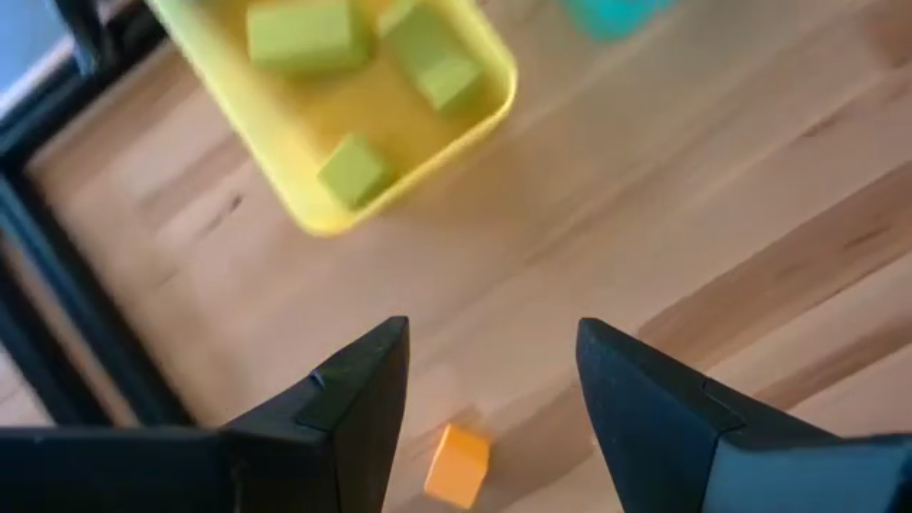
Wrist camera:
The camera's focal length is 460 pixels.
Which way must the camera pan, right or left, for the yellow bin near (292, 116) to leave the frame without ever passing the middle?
Right
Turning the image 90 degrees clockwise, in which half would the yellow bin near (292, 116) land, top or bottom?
Top
